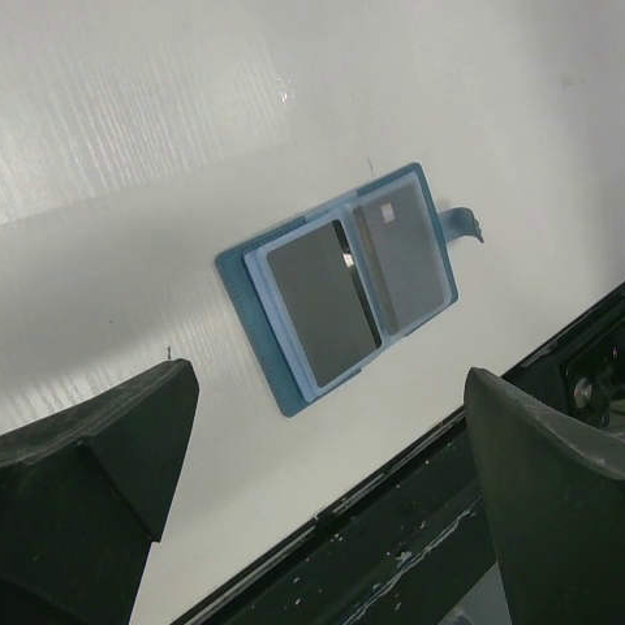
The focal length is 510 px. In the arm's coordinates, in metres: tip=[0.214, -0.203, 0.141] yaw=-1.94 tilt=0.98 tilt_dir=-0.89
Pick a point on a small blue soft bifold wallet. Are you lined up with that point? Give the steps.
Small blue soft bifold wallet: at (336, 283)
Spot straight below the gripper: (181, 329)
Gap right in the image ≈ 0.090 m
Gap up in the image ≈ 0.023 m
Image right, in the arm's axes = (cos(yaw), sin(yaw)) = (cos(-1.94), sin(-1.94)) = (-0.361, -0.933)
Image up, in the arm's axes = (-sin(yaw), cos(yaw)) = (0.933, -0.361)
Move = gap right × image right + gap up × image up = 0.090 × (-0.361, -0.933) + 0.023 × (0.933, -0.361) = (-0.011, -0.092) m
New position = tip + move = (0.214, -0.203) + (-0.011, -0.092) = (0.203, -0.295) m
Distance to move = √((-0.011)² + (-0.092)²) = 0.093 m
Lined up (within 0.02 m)? 0.093 ≥ 0.02, so no
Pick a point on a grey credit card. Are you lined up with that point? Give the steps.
Grey credit card: at (395, 228)
Spot straight below the gripper: (181, 329)
Gap right in the image ≈ 0.136 m
Gap up in the image ≈ 0.057 m
Image right, in the arm's axes = (cos(yaw), sin(yaw)) = (cos(-1.94), sin(-1.94)) = (-0.361, -0.933)
Image up, in the arm's axes = (-sin(yaw), cos(yaw)) = (0.933, -0.361)
Move = gap right × image right + gap up × image up = 0.136 × (-0.361, -0.933) + 0.057 × (0.933, -0.361) = (0.004, -0.147) m
New position = tip + move = (0.214, -0.203) + (0.004, -0.147) = (0.218, -0.350) m
Distance to move = √(0.004² + (-0.147)²) = 0.147 m
Lined up (within 0.02 m)? 0.147 ≥ 0.02, so no
